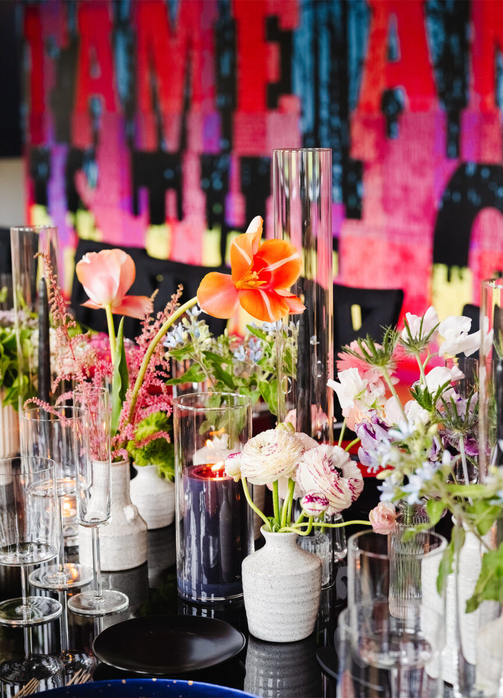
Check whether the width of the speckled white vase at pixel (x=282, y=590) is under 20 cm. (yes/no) Yes.
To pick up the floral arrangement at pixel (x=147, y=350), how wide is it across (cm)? Approx. 33.6 cm.
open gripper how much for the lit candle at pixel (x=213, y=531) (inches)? Approx. 2.8 in.
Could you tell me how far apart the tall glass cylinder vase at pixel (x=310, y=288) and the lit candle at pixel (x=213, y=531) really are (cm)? Approx. 28.0 cm.
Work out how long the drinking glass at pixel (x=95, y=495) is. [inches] Approx. 9.6 in.
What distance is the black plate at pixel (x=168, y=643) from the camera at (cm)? Approx. 138.4 cm.
